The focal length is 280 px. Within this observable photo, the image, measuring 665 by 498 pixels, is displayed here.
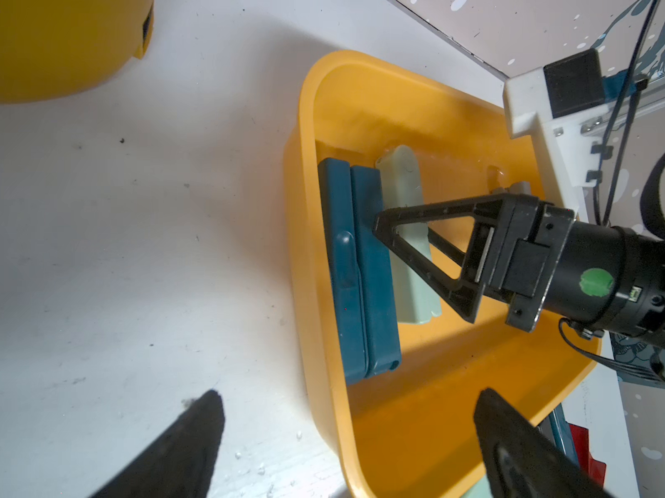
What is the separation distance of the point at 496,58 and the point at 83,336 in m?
0.589

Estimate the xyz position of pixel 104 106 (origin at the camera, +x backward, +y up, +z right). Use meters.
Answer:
(-0.160, 0.074, -0.125)

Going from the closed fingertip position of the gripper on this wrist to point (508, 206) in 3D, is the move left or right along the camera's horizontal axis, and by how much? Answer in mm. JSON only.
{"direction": "right", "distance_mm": 80}

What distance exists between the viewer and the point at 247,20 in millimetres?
212

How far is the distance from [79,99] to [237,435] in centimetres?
19.5

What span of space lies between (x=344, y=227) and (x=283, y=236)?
0.046 metres

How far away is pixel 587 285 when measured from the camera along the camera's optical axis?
0.146 m

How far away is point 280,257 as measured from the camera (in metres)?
0.199

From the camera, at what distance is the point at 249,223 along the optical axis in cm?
19.1

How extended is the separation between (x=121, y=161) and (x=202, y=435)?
0.146 metres

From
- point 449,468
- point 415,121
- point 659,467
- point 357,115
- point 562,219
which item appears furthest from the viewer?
point 659,467

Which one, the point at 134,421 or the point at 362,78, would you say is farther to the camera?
the point at 362,78

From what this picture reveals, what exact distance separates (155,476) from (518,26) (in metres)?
0.572

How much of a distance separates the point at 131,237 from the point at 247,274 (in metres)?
0.064

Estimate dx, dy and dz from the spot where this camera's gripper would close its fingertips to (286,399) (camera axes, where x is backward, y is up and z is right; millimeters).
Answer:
(-91, -43, -35)

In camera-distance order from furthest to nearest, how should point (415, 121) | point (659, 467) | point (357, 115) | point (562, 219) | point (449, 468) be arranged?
point (659, 467) → point (415, 121) → point (357, 115) → point (449, 468) → point (562, 219)

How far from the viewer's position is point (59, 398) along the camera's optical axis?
13.7cm

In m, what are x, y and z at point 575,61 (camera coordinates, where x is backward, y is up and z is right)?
(-0.153, 0.102, 0.141)

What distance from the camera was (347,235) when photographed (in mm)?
187

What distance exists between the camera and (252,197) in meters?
0.195

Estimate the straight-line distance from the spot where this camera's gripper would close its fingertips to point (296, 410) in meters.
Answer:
0.110

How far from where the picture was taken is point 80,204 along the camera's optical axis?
0.150 metres

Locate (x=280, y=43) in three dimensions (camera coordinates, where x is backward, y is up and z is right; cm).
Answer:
(-22.5, 15.5, -4.1)

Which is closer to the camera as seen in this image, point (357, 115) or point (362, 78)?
point (362, 78)

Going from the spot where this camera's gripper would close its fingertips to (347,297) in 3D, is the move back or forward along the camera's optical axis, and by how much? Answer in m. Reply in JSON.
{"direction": "forward", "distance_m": 0.085}

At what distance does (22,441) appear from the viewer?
0.130 m

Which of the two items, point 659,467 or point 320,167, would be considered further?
point 659,467
